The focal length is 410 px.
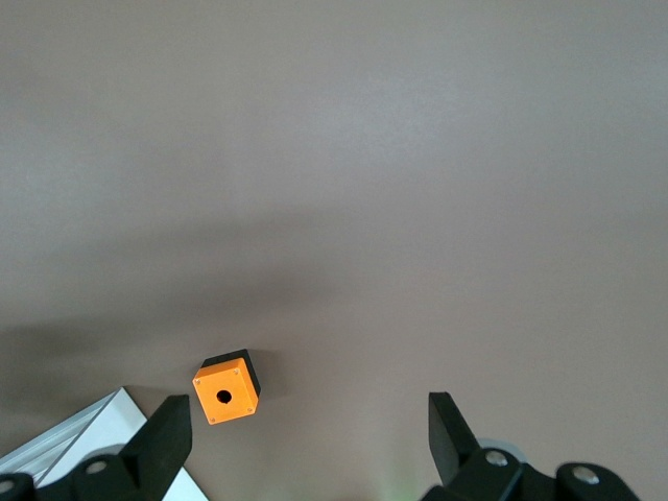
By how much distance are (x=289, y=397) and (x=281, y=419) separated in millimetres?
43

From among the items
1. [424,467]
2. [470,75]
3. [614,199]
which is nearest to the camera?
[470,75]

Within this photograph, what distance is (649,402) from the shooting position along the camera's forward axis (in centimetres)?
67.3

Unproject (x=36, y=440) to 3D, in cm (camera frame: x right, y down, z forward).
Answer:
(-47.0, 29.5, 62.6)

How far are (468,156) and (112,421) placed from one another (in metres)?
0.64

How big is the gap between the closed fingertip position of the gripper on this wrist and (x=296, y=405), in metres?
0.53

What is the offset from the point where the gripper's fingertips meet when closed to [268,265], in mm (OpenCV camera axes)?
(-91, -39, 446)

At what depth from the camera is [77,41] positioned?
538 millimetres

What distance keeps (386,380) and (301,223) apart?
0.29 meters

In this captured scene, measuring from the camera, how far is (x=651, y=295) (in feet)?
2.07

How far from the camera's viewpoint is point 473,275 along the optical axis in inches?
24.38

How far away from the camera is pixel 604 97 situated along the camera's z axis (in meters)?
0.57

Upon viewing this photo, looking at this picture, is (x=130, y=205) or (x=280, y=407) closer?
(x=130, y=205)

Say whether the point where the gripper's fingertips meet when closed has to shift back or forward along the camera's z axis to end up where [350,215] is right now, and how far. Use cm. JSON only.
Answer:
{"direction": "forward", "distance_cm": 43.2}

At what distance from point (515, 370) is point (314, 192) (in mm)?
432

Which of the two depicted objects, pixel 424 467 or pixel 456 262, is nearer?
pixel 456 262

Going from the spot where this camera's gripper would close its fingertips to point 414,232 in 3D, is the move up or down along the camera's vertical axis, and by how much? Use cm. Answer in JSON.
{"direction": "up", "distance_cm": 8.9}

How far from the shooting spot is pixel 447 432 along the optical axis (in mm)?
122

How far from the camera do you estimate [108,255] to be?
600mm

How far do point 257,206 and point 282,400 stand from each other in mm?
317

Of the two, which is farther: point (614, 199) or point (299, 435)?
point (299, 435)

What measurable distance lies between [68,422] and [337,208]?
0.54 metres

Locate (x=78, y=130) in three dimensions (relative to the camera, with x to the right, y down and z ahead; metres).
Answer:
(-0.362, -0.171, 0.563)

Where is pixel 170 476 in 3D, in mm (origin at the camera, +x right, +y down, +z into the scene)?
(-54, 73, 130)

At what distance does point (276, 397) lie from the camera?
65.6cm

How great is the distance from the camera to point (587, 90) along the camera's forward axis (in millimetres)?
565

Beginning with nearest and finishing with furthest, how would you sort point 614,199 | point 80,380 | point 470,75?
point 470,75 < point 614,199 < point 80,380
